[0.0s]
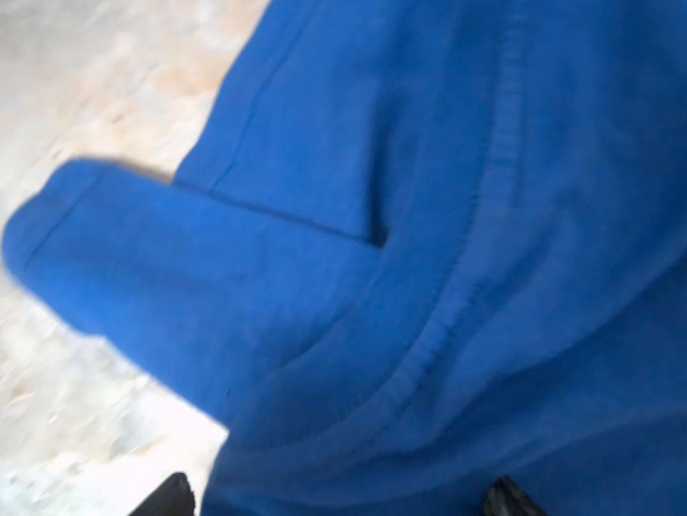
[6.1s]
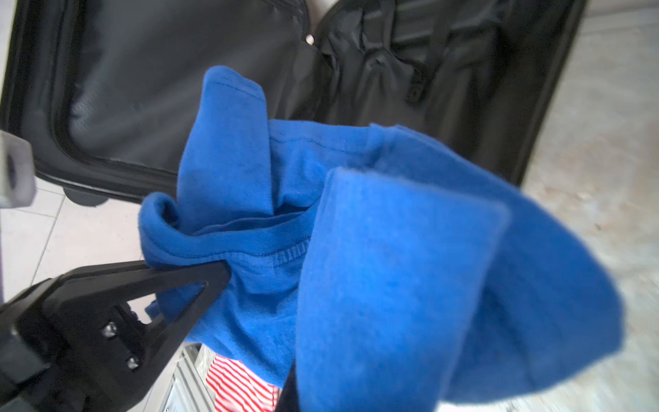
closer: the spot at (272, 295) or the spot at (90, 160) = The spot at (272, 295)
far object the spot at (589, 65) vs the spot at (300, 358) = The spot at (589, 65)
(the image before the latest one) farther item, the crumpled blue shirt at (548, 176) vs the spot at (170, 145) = The spot at (170, 145)
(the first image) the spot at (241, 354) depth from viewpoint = 10.9 centimetres
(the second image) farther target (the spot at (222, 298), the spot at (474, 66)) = The spot at (474, 66)
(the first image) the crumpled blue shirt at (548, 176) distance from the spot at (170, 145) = 11.7 centimetres
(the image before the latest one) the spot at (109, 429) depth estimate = 11.9 centimetres
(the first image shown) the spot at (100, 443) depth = 11.9 centimetres
